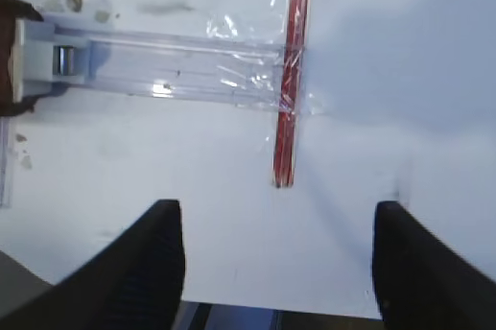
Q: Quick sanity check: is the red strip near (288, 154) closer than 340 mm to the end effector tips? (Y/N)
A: Y
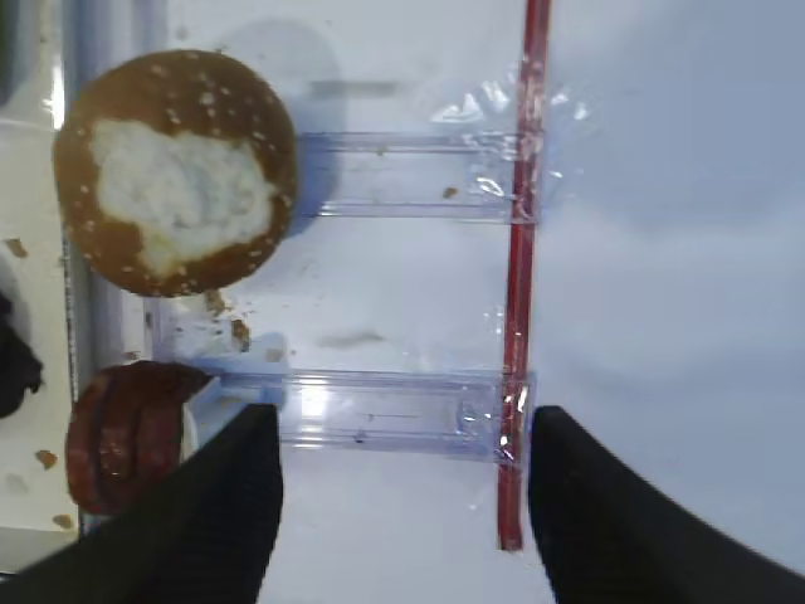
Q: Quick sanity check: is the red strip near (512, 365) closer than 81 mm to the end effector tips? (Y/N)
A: N
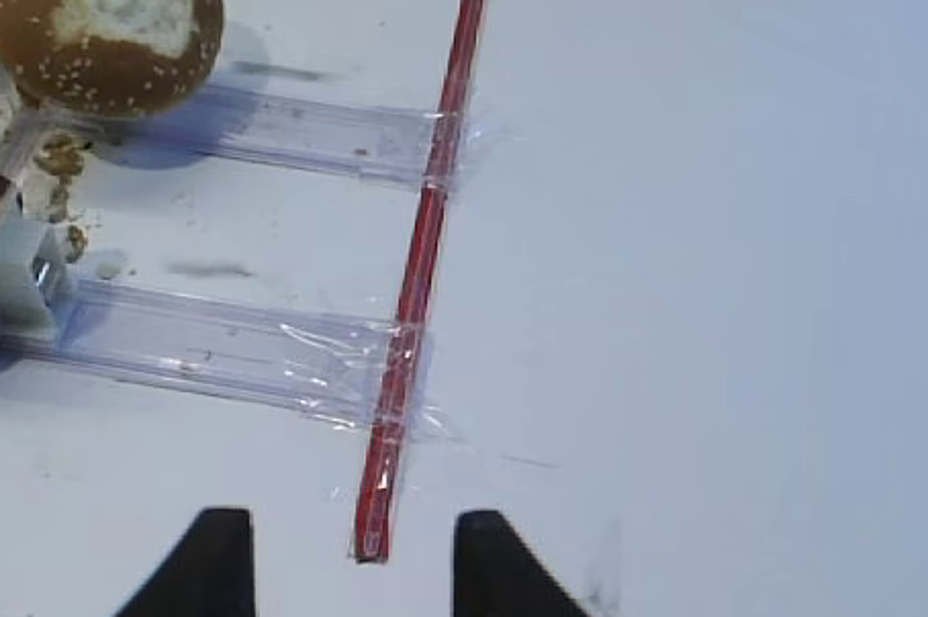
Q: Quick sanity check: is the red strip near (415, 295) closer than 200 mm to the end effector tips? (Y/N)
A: N
